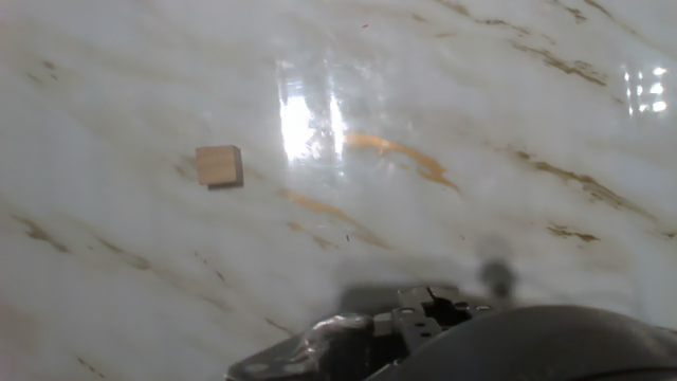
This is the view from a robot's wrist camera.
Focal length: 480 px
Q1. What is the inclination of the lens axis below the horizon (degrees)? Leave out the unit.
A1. 89

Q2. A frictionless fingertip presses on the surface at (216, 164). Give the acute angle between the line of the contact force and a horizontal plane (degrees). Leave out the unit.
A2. 88

